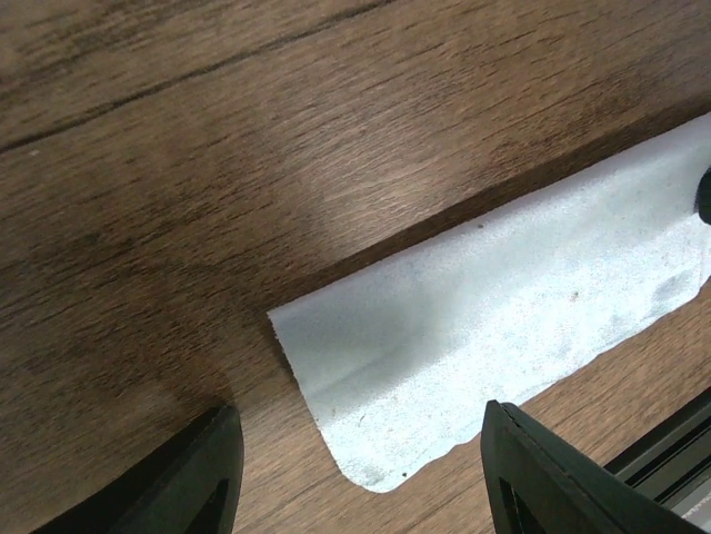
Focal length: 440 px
**Question:** closer to camera: pixel column 210, row 422 or pixel column 584, row 414?
**Answer:** For pixel column 210, row 422 versus pixel column 584, row 414, closer to the camera is pixel column 210, row 422.

**Question:** closer to camera: pixel column 484, row 314 or pixel column 276, row 230?
**Answer:** For pixel column 484, row 314 versus pixel column 276, row 230, closer to the camera is pixel column 276, row 230.

**Question:** closer to camera: pixel column 447, row 492 or pixel column 433, row 81?
**Answer:** For pixel column 447, row 492 versus pixel column 433, row 81, closer to the camera is pixel column 433, row 81.

